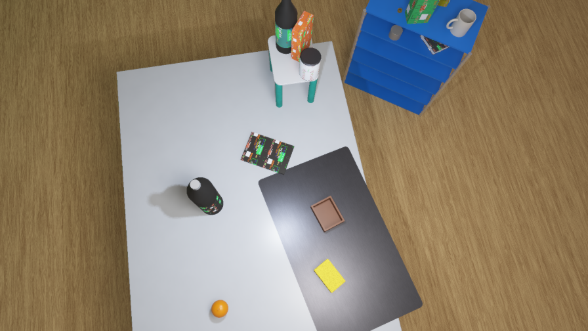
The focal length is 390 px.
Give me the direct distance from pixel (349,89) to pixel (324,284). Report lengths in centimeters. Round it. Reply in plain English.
About 137 cm apart.

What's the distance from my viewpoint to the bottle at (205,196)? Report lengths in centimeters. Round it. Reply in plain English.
Close to 127 cm.

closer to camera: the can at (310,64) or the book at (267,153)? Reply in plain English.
The can is nearer the lens.

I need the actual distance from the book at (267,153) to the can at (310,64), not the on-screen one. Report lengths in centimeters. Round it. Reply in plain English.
They're about 41 cm apart.

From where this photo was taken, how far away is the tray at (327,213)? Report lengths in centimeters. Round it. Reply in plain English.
Maybe 152 cm.

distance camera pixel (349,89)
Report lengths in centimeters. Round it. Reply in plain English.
245 cm from the camera.

